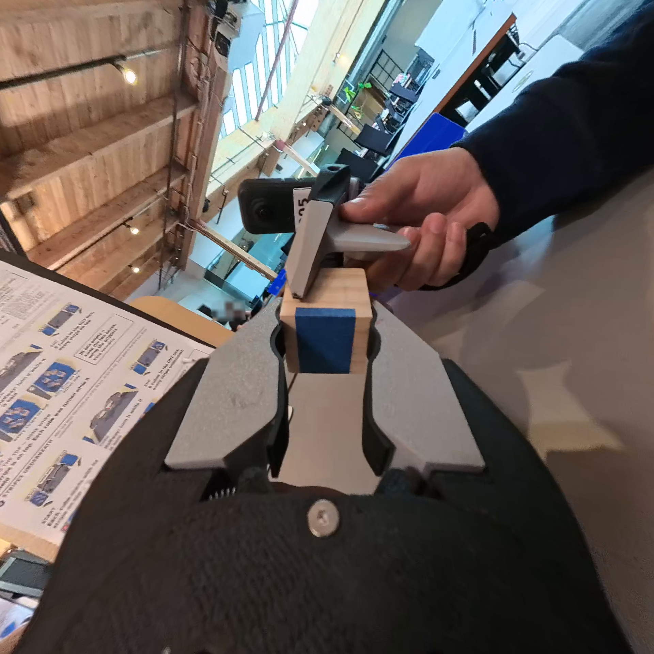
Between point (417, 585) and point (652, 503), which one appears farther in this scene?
point (652, 503)

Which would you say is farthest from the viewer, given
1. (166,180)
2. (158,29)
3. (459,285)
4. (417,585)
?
(166,180)

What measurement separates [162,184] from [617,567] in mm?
5995

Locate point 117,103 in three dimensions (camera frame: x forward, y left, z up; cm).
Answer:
(322.5, 246.4, 263.2)

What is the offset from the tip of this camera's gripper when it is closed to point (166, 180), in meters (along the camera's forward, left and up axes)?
(4.631, 2.794, 2.542)

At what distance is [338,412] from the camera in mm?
355

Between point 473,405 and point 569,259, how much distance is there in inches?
7.64

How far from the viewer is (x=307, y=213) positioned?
0.467 ft

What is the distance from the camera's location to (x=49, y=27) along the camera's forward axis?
7.294 feet

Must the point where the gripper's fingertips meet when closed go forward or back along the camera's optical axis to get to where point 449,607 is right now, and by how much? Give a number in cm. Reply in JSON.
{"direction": "back", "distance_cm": 11.2}

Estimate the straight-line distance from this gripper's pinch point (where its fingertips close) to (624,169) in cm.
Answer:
22.9

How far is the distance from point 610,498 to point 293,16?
23.819ft

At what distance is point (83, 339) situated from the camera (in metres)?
0.419

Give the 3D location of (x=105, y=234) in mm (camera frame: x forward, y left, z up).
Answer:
(4401, 3548, 1483)

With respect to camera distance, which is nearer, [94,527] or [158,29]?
[94,527]

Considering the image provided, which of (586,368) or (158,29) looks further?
(158,29)

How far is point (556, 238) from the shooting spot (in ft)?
0.715

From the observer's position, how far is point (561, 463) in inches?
5.35

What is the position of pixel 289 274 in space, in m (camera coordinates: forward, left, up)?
(0.125, 0.017, 0.024)

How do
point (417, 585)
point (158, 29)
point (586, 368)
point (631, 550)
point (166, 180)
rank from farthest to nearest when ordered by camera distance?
point (166, 180) > point (158, 29) > point (586, 368) > point (631, 550) > point (417, 585)

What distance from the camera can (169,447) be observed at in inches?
2.57

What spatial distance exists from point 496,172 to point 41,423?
574 mm

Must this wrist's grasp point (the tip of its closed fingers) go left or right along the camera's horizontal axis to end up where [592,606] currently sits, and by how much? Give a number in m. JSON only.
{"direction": "right", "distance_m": 0.042}

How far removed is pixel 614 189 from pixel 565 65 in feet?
0.304

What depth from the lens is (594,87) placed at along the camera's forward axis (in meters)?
0.179

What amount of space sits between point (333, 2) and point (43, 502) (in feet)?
24.667

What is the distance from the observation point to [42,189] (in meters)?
3.025
